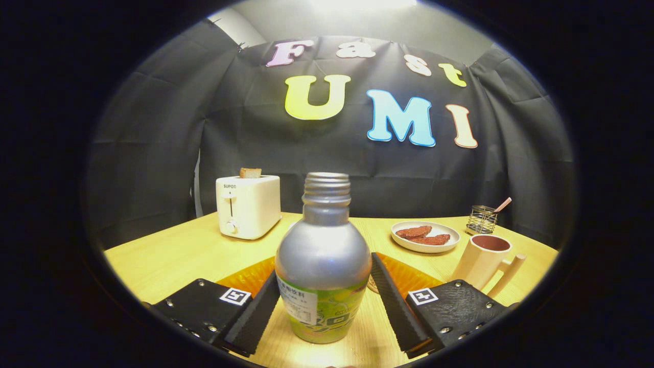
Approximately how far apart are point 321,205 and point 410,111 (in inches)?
29.45

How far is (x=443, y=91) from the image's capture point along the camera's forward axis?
59.6 centimetres

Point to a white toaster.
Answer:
(249, 206)

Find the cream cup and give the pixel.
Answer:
[480,260]

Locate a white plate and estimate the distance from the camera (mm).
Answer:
[444,232], 371 mm

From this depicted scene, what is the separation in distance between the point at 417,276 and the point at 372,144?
1.987ft

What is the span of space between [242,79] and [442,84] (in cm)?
109.8

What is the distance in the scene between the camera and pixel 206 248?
0.249 metres

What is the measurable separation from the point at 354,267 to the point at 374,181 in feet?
1.898

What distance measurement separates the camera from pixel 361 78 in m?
0.599

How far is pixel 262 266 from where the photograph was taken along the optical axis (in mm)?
117

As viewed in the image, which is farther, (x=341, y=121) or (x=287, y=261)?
(x=341, y=121)

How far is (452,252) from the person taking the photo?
0.273m

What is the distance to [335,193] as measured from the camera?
0.098 meters

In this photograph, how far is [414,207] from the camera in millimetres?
647

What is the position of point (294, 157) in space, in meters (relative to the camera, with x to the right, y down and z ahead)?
(-0.146, -0.149, 0.636)

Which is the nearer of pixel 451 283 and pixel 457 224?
pixel 451 283

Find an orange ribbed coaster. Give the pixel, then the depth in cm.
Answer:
[250, 278], 9.5 cm

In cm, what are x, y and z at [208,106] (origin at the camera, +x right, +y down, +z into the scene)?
(-66.4, -52.3, 60.1)

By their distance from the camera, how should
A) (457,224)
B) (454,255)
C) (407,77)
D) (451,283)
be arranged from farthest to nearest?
1. (407,77)
2. (457,224)
3. (454,255)
4. (451,283)

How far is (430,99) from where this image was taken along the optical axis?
0.602 meters

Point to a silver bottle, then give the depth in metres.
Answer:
[323, 255], 0.086 metres

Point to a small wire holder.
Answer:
(482, 220)
